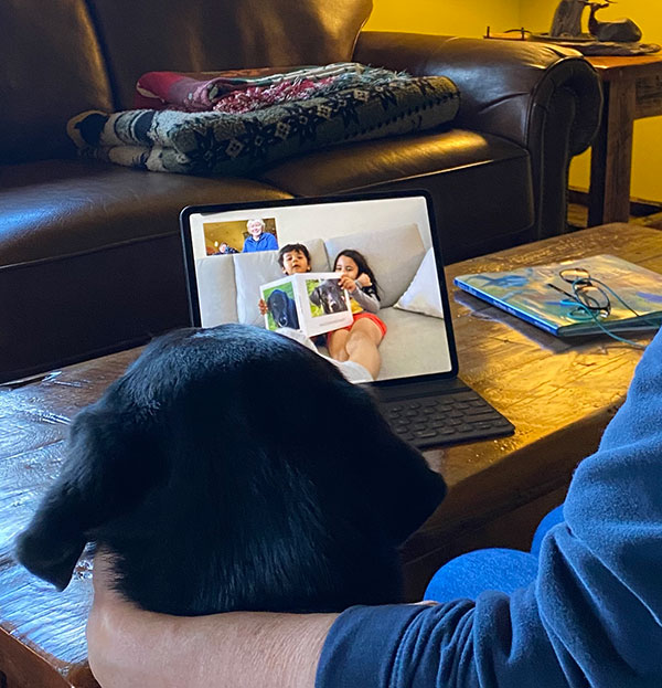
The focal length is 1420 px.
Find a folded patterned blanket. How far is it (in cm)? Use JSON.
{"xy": [266, 126], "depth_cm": 243.4}
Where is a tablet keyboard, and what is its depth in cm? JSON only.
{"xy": [446, 419], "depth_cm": 145.5}
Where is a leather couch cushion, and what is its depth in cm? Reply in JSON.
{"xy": [425, 167], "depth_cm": 252.4}
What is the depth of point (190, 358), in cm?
113.0
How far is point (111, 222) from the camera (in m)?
2.14
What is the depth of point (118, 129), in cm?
252.0
